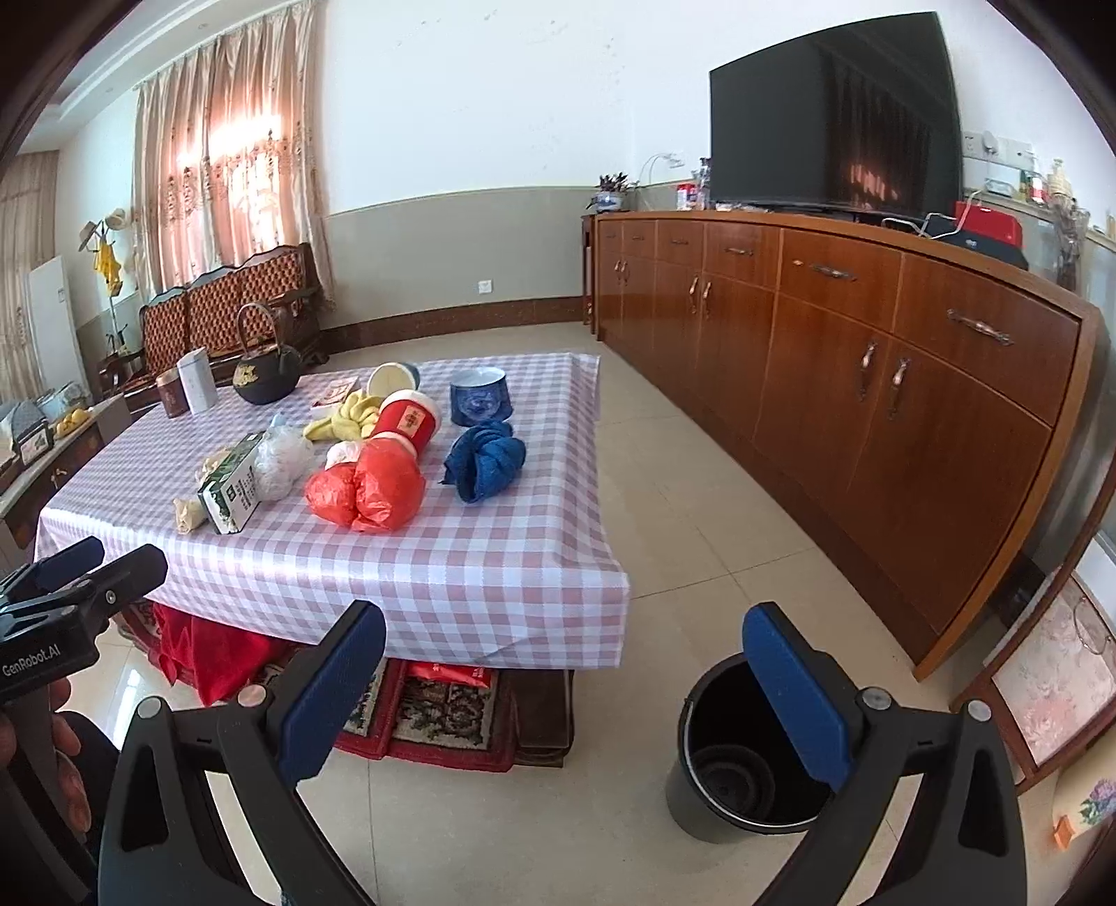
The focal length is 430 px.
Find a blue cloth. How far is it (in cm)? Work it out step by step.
Location: (486, 457)
Endpoints: (458, 438), (510, 484)
Size in the image = √((510 − 458)² + (484 − 438)²) = 69 px
True size ≈ 6.4 cm
Depth = focal length × true size / size in the image = 430 × 6.4 / 69 = 39.9 cm
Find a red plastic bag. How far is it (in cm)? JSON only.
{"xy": [331, 492], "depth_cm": 32.8}
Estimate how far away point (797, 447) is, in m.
0.975
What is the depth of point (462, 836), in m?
0.458
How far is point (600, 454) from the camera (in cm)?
135.1
